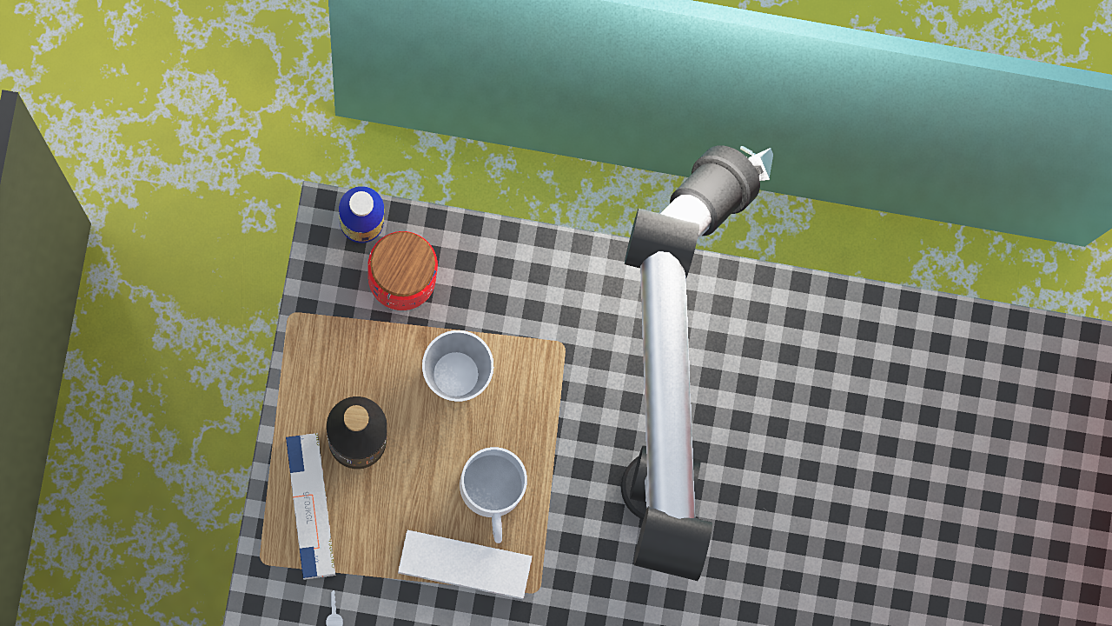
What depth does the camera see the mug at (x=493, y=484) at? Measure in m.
4.11
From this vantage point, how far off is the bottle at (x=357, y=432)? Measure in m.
3.85
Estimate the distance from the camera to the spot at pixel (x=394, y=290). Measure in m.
4.01
